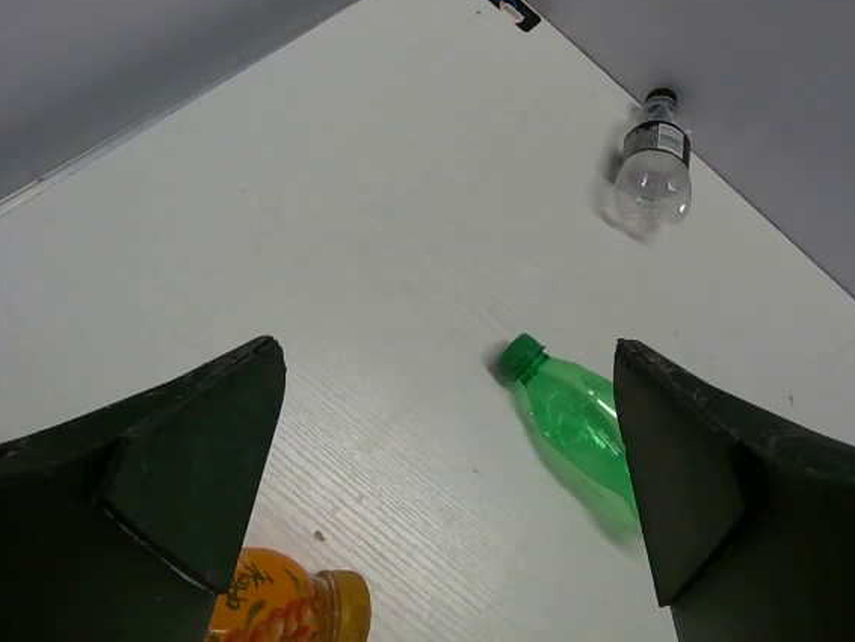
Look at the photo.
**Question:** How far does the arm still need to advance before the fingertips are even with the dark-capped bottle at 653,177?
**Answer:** 29.1 centimeters.

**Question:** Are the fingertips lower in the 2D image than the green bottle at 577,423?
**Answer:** No.

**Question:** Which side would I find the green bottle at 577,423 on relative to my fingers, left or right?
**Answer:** Right.

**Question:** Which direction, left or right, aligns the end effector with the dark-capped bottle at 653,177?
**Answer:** Right.

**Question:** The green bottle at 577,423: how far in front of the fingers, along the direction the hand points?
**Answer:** 9.2 centimeters.

